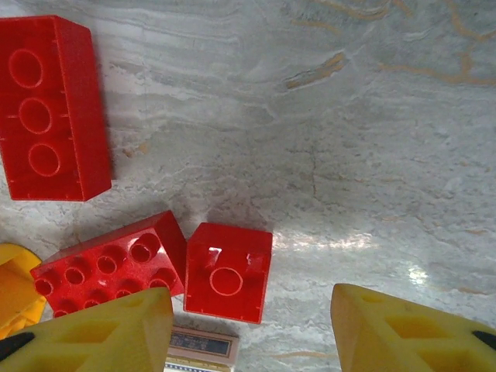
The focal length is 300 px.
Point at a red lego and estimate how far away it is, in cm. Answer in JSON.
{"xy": [54, 149], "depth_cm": 11.0}
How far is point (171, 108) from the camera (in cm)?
12.4
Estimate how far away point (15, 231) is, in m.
0.147
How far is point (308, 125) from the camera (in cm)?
12.0
